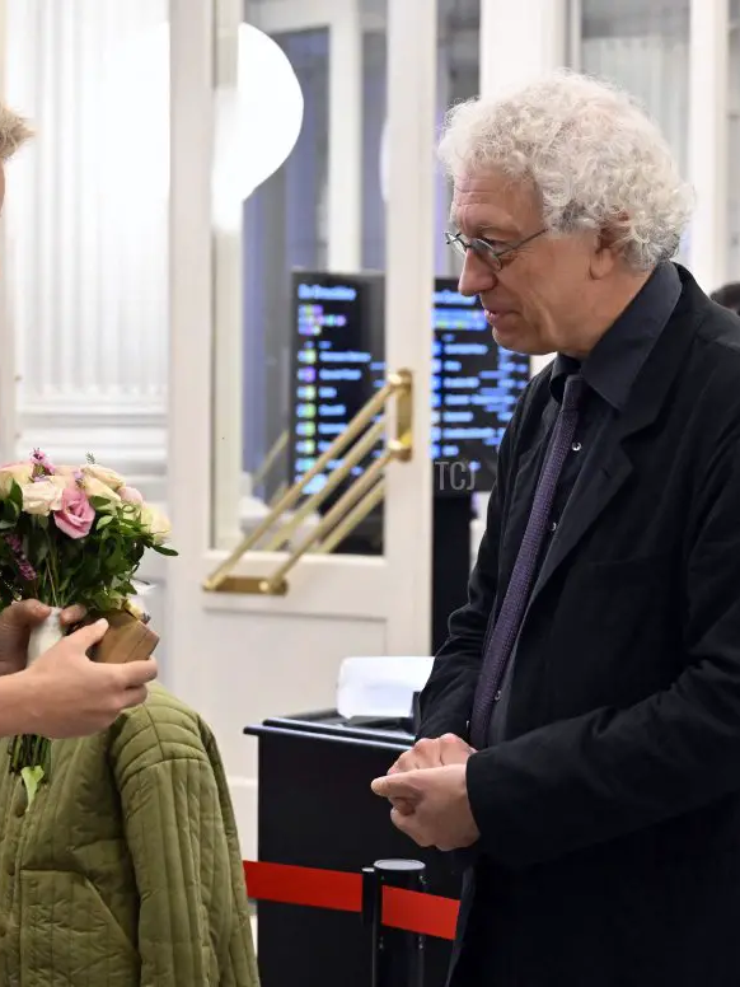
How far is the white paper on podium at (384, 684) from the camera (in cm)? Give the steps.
Endpoints: (336, 681), (428, 679)
Actual span ≈ 17.4 cm
Span in the image = √((428 - 336)² + (681 - 679)²) = 92 px
Focal length ≈ 1840 px
Depth = focal length · actual span / span in the image = 1840 · 17.4 / 92 = 348.0 cm
